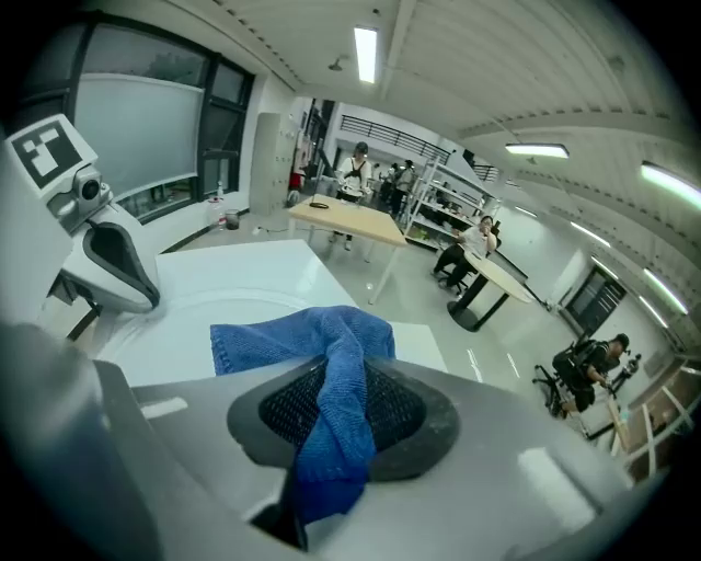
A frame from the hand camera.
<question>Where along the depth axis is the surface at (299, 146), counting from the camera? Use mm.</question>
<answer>3129 millimeters</answer>
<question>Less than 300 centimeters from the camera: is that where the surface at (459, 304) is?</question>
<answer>Yes</answer>
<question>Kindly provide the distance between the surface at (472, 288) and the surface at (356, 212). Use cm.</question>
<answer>162.7 centimeters</answer>
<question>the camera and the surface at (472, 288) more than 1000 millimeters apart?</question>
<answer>Yes</answer>
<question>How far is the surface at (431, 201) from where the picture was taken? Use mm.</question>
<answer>3214 millimeters</answer>
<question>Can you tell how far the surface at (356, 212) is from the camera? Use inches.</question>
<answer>64.8 inches</answer>
